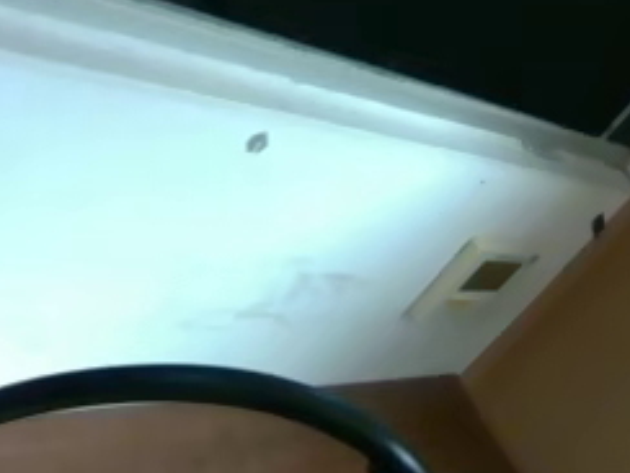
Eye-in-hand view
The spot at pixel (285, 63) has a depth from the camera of 57.8 centimetres.
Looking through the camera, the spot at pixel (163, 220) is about 65.0 centimetres away.
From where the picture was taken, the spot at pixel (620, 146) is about 94.2 centimetres away.
